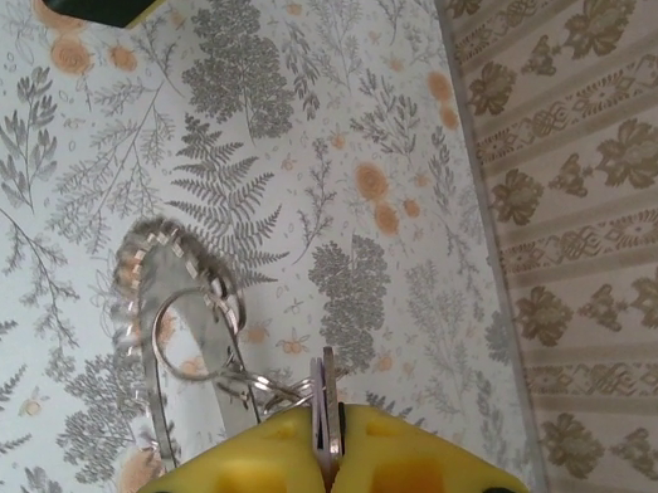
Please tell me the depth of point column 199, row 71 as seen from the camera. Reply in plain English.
The image puts point column 199, row 71 at a depth of 428 millimetres.

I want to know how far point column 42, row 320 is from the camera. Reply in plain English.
The distance from the camera to point column 42, row 320 is 322 millimetres.

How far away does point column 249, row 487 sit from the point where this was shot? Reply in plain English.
Looking through the camera, point column 249, row 487 is about 72 millimetres away.

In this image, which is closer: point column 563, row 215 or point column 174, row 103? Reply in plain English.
Between point column 563, row 215 and point column 174, row 103, the one more in the foreground is point column 174, row 103.

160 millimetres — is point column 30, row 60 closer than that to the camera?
No.

